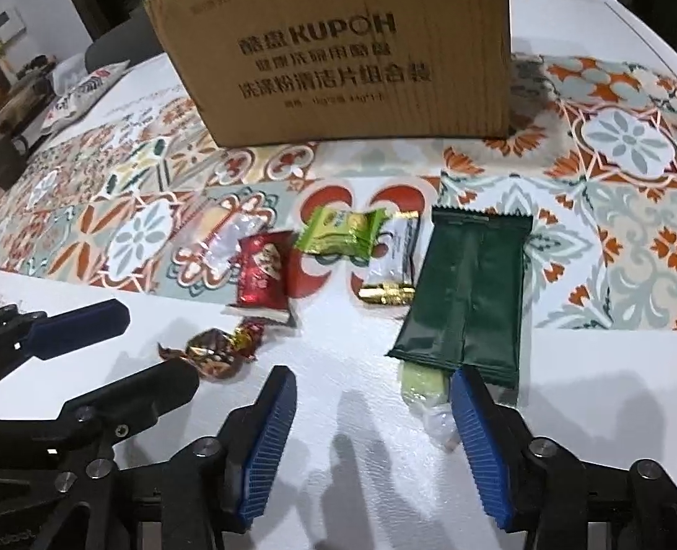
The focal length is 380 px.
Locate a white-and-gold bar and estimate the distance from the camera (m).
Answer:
(396, 260), 0.182 m

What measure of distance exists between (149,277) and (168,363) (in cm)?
14.3

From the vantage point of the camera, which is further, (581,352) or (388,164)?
(388,164)

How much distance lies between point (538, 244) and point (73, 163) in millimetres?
603

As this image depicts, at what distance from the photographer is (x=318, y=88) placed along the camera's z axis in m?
0.230

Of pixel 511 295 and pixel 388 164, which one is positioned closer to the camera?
pixel 511 295

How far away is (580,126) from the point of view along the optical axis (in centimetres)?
21.7

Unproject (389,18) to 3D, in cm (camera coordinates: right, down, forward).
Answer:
(2.5, -14.0, 17.4)

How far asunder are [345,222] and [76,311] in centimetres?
14.8

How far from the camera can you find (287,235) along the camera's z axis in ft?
0.714

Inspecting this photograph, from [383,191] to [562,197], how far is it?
4.24 inches

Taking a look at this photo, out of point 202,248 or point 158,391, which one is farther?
point 202,248

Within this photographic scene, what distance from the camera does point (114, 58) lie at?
0.784 meters

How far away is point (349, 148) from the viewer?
26.1cm

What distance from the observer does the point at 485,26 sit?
16.1cm

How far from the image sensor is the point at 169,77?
1.764 ft

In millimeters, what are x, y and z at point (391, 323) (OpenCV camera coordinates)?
(25, 22, 176)

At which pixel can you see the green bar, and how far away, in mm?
(461,297), 157 mm

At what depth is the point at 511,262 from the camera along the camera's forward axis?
0.162m
